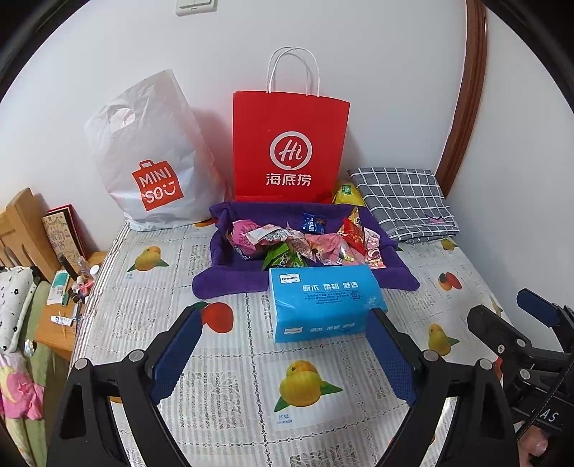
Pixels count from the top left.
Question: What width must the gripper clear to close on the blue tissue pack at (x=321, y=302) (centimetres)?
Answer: 9.9

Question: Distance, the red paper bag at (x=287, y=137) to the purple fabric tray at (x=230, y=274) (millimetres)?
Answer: 276

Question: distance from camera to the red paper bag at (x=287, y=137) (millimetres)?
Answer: 384

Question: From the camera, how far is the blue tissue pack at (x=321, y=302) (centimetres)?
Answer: 26.7

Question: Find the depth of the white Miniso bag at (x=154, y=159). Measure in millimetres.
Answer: 322

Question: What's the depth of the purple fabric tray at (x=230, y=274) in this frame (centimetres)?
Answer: 31.8

